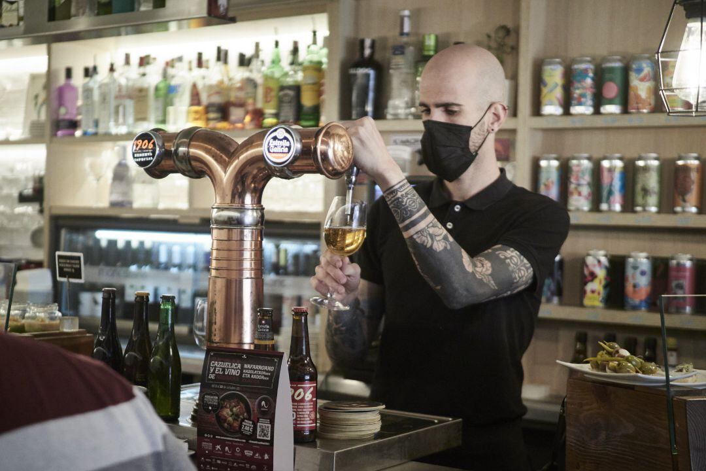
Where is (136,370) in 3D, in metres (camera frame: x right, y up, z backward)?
(-0.40, -0.25, -1.48)

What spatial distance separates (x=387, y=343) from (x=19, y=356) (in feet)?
4.88

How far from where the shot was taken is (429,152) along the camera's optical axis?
2.00m

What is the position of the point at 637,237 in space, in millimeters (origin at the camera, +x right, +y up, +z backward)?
(1049, -8, -2992)

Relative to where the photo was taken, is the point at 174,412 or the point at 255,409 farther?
the point at 174,412

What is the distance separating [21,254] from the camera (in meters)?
4.46

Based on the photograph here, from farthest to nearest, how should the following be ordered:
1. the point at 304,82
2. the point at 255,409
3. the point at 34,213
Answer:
the point at 34,213
the point at 304,82
the point at 255,409

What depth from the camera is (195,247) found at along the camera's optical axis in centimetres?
380

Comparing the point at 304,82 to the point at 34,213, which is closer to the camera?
the point at 304,82

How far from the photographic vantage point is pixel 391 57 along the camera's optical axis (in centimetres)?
329

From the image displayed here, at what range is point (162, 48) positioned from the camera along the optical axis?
13.5 ft

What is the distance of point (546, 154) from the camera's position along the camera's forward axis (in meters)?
3.09

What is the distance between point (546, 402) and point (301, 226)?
123 centimetres

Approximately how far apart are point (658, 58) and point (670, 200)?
1.21 metres

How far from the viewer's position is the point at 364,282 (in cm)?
209

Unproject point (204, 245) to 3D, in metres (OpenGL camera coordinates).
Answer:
(-0.69, -0.05, -3.77)

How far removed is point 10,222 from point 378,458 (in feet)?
12.5

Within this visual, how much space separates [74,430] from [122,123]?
359 cm

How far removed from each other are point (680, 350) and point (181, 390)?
0.91 m

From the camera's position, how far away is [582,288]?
3057 mm

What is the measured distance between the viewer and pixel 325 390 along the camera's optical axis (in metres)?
3.20

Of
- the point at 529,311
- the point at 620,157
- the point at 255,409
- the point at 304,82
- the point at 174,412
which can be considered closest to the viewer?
the point at 255,409

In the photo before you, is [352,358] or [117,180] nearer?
[352,358]
